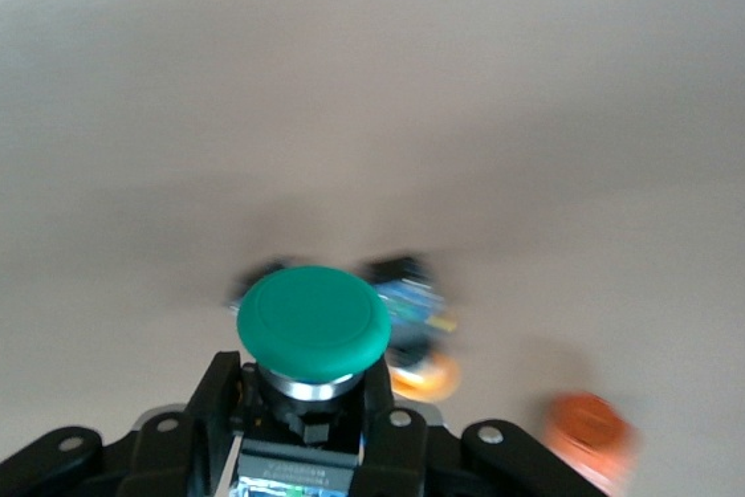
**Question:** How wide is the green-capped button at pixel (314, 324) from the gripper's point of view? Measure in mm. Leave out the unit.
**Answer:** 40

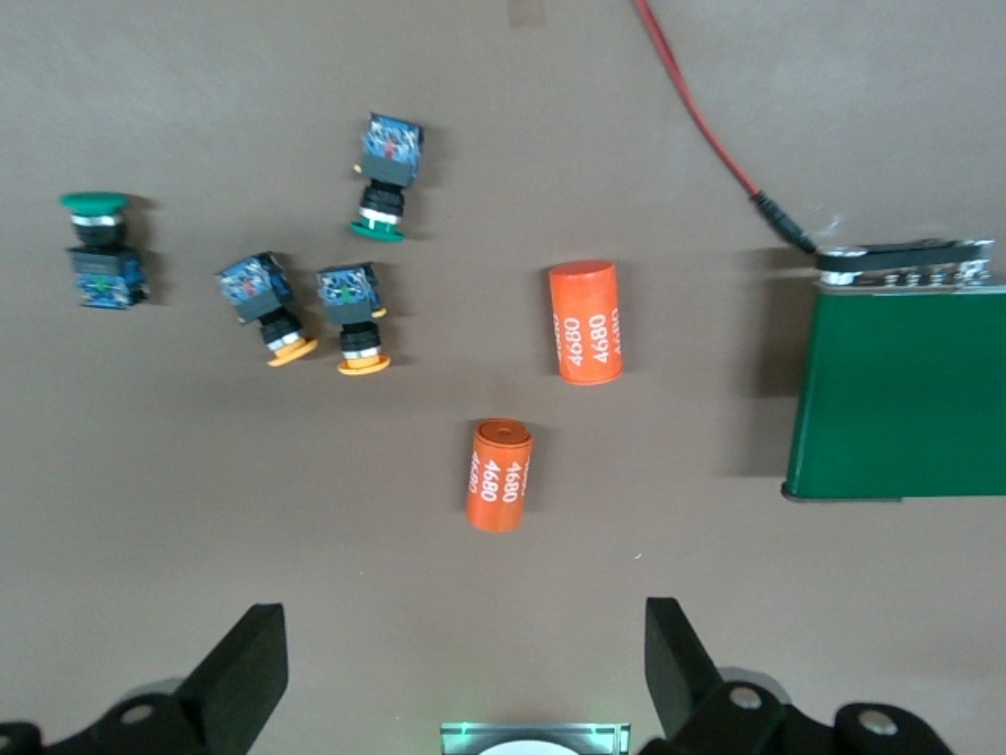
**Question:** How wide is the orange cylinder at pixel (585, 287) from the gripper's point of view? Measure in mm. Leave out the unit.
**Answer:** 43

